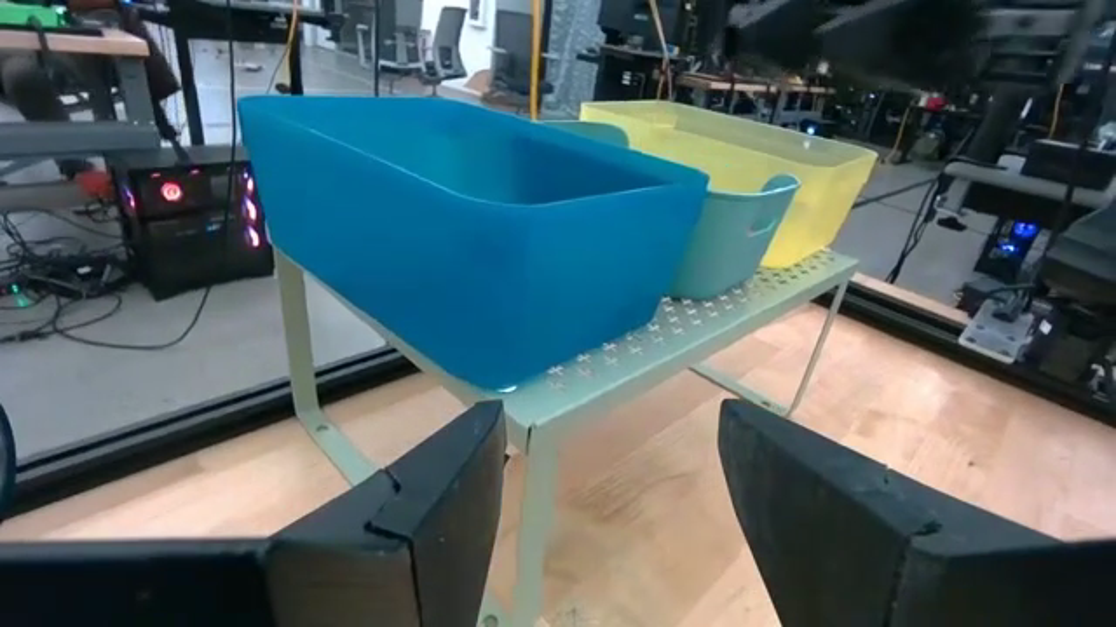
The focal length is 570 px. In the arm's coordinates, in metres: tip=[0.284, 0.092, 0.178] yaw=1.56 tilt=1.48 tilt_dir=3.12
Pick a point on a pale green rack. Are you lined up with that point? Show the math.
Pale green rack: pixel (698, 340)
Going straight down, the gripper lands: below the image
Gap right in the image ≈ 0.060 m
Gap up in the image ≈ 0.137 m
Image right, in the arm's axes = (cos(yaw), sin(yaw)) = (cos(1.56), sin(1.56)) = (0.011, 1.000)
Image up, in the arm's axes = (-sin(yaw), cos(yaw)) = (-1.000, 0.011)
Move = gap right × image right + gap up × image up = 0.060 × (0.011, 1.000) + 0.137 × (-1.000, 0.011) = (-0.136, 0.062) m
Target = tip + move = (0.284, 0.092) + (-0.136, 0.062) = (0.148, 0.154) m
Distance to move = √((-0.136)² + 0.062²) = 0.149 m
Lined up (within 0.02 m)? 0.149 ≥ 0.02, so no
